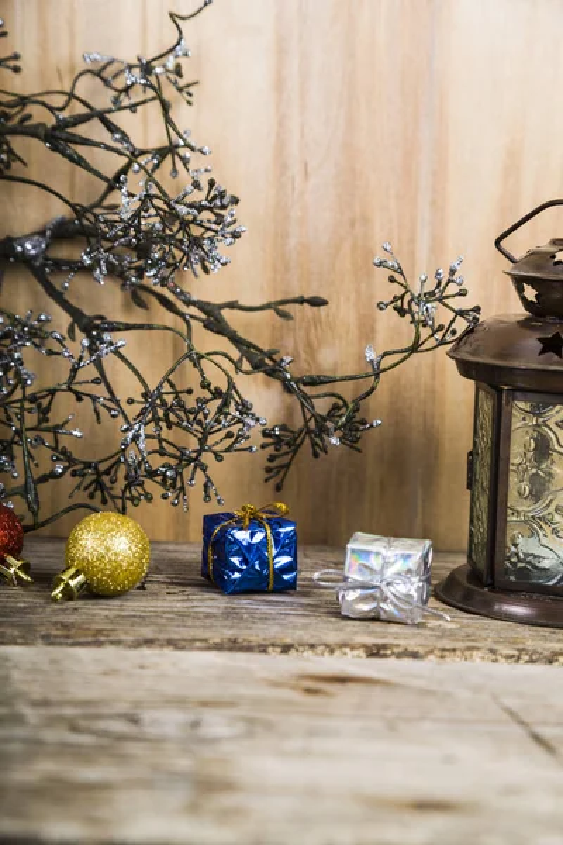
What does the silver gift box at (386, 579) measure across? Tell me briefly. Probably around 1.1 inches.
Hey, how wide's the blue gift box at (249, 551)? Tell me briefly. Around 1.0 inches across.
I need the width of the gold glitter ornament ball at (109, 552). Tell me briefly. Around 1.0 inches, I'd say.
How much is the distance from the silver gift box at (386, 579) to the gold glitter ornament ball at (109, 552)? Answer in a sentence. They're about 3.3 inches apart.
